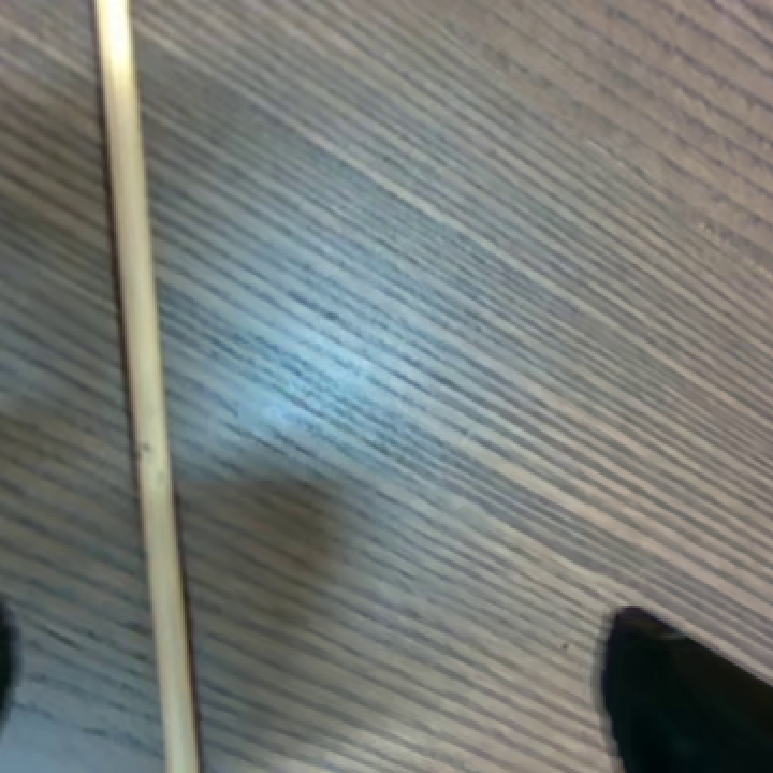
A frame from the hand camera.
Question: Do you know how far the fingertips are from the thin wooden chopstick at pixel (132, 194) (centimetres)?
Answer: 9.3 centimetres

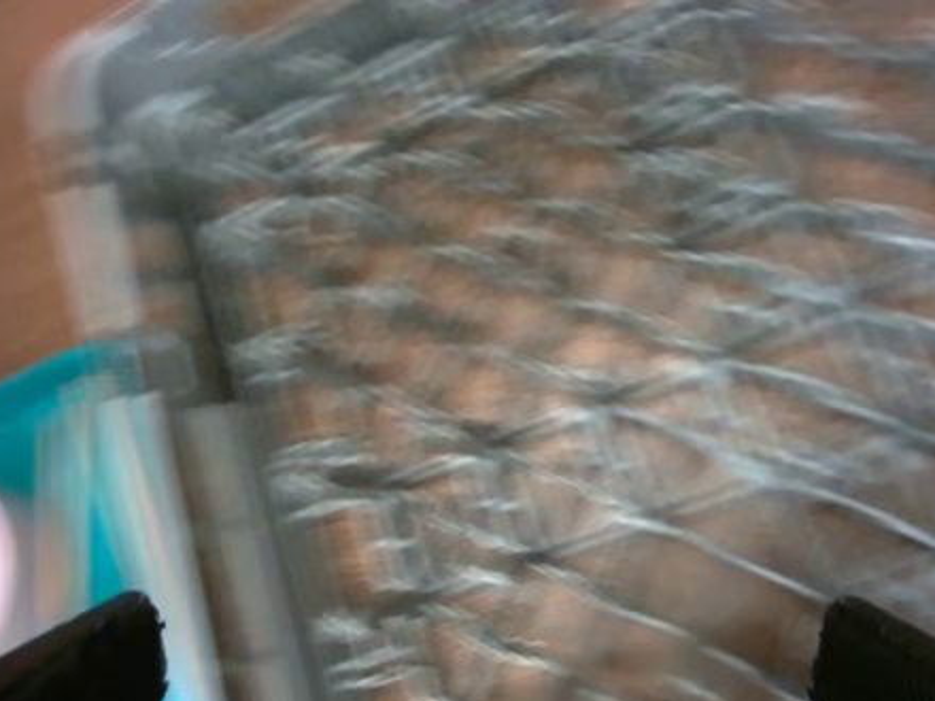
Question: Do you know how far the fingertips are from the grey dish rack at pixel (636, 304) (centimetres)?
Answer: 23.6 centimetres

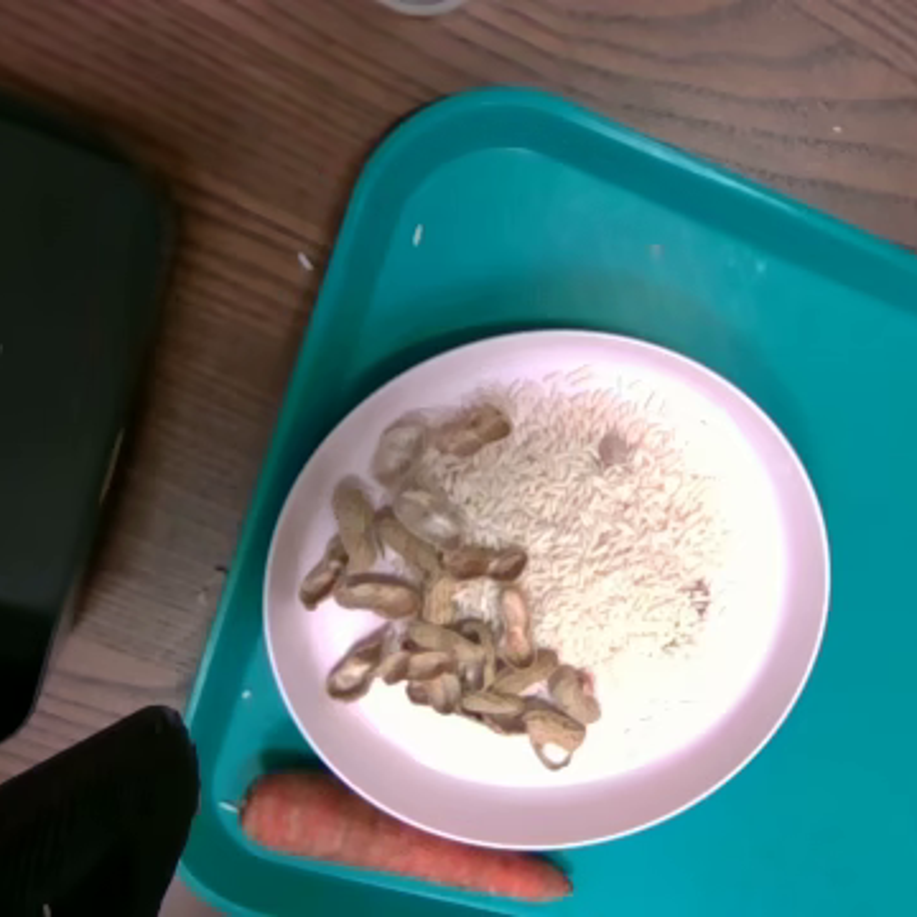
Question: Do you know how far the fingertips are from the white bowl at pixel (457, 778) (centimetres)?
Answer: 22.1 centimetres

